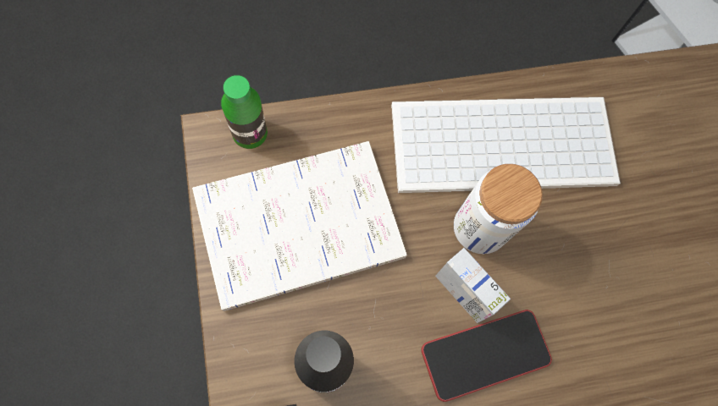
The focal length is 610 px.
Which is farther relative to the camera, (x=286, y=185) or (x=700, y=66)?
(x=700, y=66)

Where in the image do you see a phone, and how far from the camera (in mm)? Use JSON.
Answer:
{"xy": [485, 355], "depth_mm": 750}

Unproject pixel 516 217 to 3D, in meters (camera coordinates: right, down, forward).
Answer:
(0.170, 0.016, 0.658)

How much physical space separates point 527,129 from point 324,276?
1.123 feet

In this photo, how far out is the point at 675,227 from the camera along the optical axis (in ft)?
2.698

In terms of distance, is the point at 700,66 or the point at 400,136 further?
the point at 700,66

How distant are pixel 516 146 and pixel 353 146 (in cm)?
22.2

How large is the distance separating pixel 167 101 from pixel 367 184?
122.9 centimetres

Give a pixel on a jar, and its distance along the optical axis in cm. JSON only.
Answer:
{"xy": [498, 208], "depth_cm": 66.0}

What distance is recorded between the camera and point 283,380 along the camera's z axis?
2.421 feet

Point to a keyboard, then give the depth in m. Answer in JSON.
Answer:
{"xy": [500, 136], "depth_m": 0.832}

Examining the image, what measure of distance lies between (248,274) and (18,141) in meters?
1.361

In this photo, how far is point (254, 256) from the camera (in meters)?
0.765

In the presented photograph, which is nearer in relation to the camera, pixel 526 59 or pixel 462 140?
pixel 462 140

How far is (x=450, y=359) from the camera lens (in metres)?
0.747

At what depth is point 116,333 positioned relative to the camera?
5.346 feet

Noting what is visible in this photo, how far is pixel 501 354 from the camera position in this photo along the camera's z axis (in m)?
0.752

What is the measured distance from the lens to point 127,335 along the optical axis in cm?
162.9

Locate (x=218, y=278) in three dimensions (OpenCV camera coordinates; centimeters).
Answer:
(-17.4, 9.4, 75.5)

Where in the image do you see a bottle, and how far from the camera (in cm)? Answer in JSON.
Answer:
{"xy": [244, 112], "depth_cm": 73.5}

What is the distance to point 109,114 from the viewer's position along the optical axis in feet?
5.976
